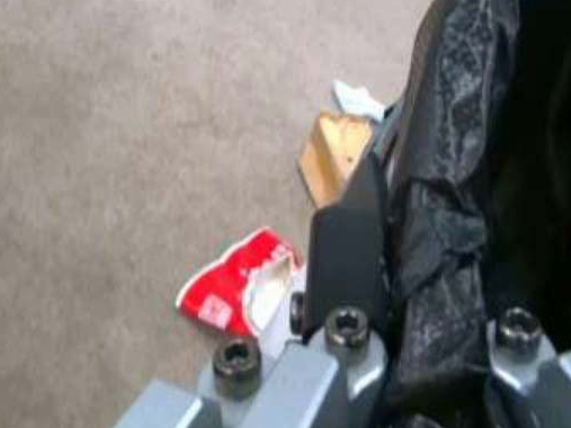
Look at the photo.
Measure the point at [260, 68] to the point at [1, 9], straight line.
A. 427 millimeters
B. 293 millimeters
A.
Measure the point at [434, 115] to the point at [11, 85], straight line.
A. 404 millimeters
B. 829 millimeters
B.
Measure the point at [338, 77] to the point at [95, 72], straight line.
A. 468 millimeters
B. 231 millimeters
A.
Guess how far the point at [434, 115] is from the lens.
A. 116 millimeters
B. 246 millimeters
A.
The point at [338, 77] vs the point at [430, 401], which is nearer the lens?
A. the point at [430, 401]
B. the point at [338, 77]
A.
